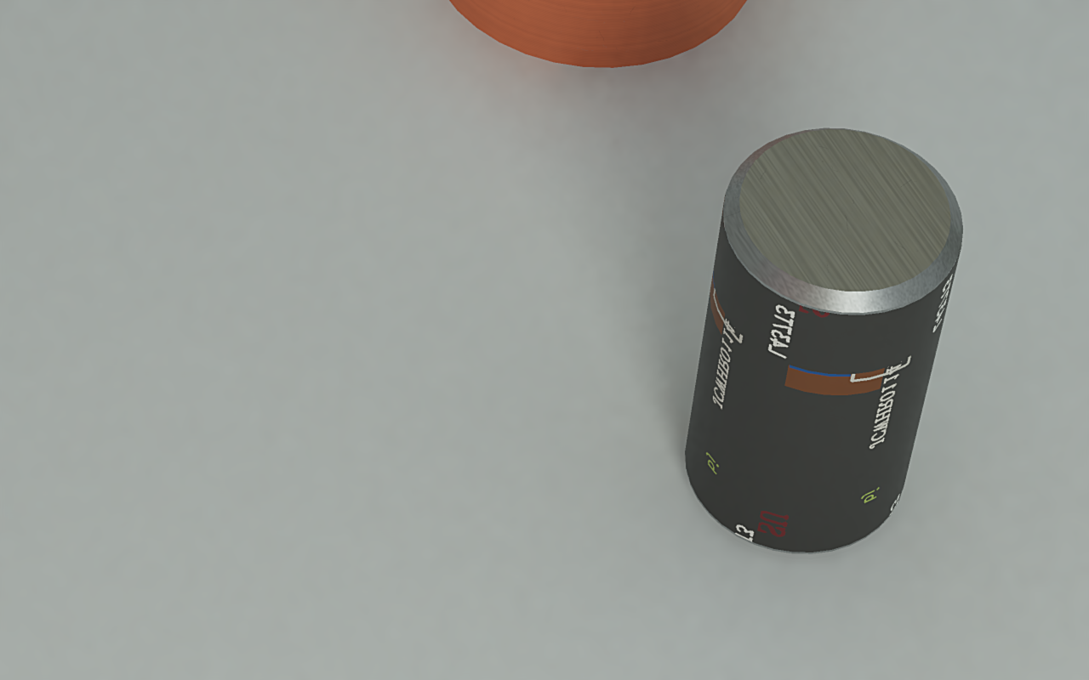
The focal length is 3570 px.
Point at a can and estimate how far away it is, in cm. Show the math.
Pixel: (820, 337)
Opposite edges: (705, 323), (933, 358)
Apparent size = sqrt((933 - 705)^2 + (358 - 323)^2) = 231 px
True size: about 6.4 cm
Depth = focal length * true size / apparent size = 3570 * 6.4 / 231 = 98.9 cm
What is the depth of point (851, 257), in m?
0.963
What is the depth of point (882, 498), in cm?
104.0
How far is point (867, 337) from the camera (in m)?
0.966
